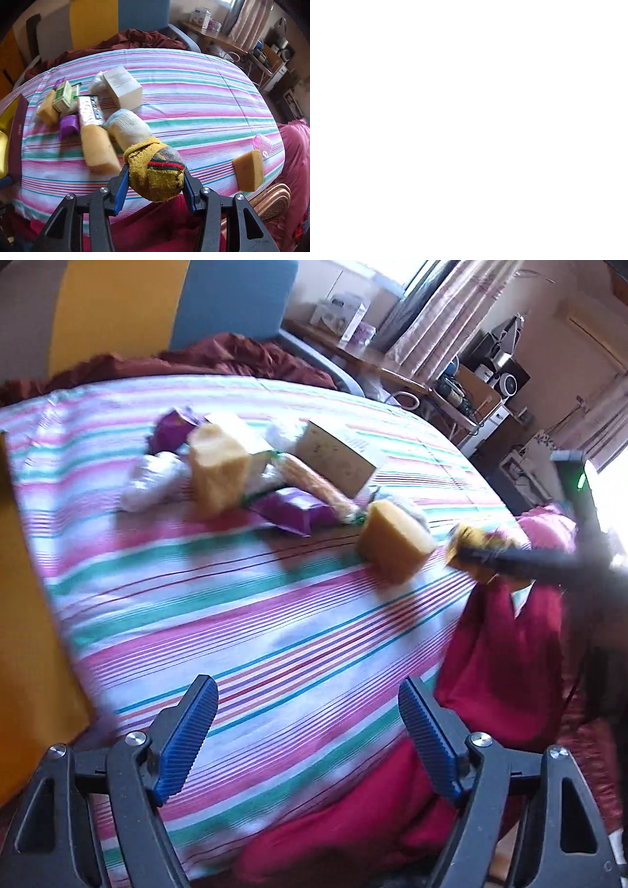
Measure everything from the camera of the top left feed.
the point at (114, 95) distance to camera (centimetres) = 20.3
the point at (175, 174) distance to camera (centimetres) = 9.5
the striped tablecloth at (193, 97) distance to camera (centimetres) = 27.5
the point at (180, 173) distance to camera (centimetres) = 9.7
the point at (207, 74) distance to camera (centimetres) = 33.1
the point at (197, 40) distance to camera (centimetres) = 62.4
